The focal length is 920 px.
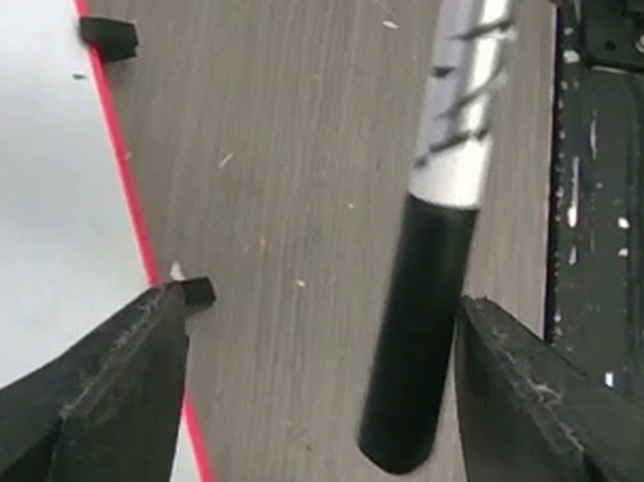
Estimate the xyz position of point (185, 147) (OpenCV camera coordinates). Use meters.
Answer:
(-0.072, -0.050, 0.486)

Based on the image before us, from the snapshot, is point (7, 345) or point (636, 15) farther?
point (636, 15)

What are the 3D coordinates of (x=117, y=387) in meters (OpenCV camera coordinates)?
(-0.022, 0.016, 0.102)

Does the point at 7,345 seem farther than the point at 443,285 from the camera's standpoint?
Yes

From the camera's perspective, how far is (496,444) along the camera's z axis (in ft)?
0.35

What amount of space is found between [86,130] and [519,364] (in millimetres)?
361

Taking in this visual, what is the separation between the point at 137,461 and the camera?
0.368 ft

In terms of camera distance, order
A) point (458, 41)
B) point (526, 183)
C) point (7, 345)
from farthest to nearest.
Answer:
point (526, 183) → point (7, 345) → point (458, 41)

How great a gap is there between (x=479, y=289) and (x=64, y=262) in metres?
0.21

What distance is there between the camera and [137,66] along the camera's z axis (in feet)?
1.62

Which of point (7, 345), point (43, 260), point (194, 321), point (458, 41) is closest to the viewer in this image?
point (458, 41)

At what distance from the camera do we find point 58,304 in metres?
0.39

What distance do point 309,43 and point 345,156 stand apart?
0.228 feet

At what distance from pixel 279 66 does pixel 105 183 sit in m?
0.13

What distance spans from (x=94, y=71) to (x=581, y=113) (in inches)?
10.53

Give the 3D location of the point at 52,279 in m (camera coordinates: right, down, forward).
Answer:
(-0.114, 0.016, 0.390)

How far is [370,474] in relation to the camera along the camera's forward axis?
1.483 feet

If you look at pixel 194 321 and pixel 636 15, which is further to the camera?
pixel 636 15

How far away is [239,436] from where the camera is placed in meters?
0.45

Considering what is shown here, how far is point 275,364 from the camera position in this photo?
46.1 centimetres

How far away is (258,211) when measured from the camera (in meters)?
0.48

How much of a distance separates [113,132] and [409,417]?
0.34 m

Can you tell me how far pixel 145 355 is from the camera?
11.7cm
